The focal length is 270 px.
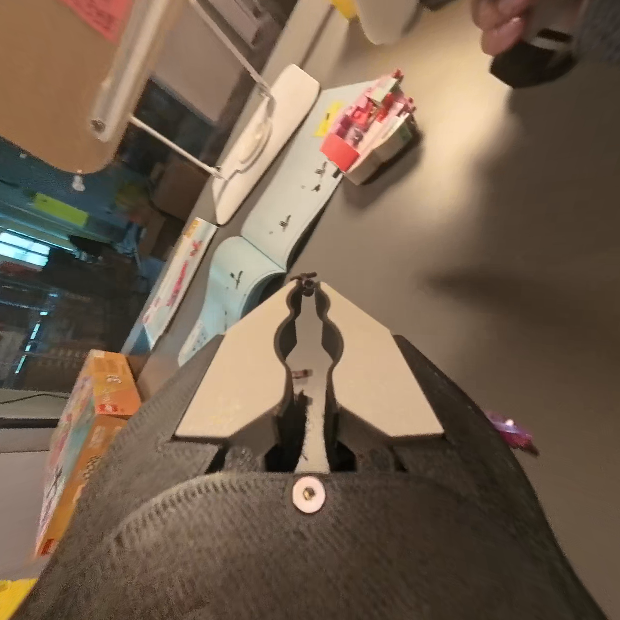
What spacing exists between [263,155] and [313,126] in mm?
96

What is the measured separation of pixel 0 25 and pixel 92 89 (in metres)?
0.08

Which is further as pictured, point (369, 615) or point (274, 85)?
point (274, 85)

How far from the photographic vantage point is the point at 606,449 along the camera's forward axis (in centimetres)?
9.5

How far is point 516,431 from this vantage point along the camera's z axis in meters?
0.11

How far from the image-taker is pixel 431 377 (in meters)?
0.08

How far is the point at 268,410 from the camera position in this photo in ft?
0.23

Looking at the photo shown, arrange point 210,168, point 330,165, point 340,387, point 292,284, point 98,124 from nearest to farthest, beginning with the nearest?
1. point 340,387
2. point 292,284
3. point 330,165
4. point 98,124
5. point 210,168

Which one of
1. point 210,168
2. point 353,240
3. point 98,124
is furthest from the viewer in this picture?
point 210,168

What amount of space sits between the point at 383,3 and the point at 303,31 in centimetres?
41.4

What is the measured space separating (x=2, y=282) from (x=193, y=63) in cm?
370.1

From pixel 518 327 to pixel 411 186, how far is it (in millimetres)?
118

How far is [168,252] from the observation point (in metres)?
2.87

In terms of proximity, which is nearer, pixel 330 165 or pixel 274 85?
pixel 330 165

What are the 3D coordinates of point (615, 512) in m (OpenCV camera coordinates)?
(0.103, 0.069, 0.089)

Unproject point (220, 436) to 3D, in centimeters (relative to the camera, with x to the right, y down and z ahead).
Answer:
(-2.1, 3.0, 6.3)

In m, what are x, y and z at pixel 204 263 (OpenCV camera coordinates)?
(-0.164, -0.072, 0.418)

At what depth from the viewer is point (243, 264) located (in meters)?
0.28

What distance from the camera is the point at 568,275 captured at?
0.381 feet

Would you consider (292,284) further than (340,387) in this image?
Yes

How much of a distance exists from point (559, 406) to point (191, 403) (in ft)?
0.45

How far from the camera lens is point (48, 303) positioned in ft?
11.73

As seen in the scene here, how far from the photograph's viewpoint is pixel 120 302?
12.515 feet
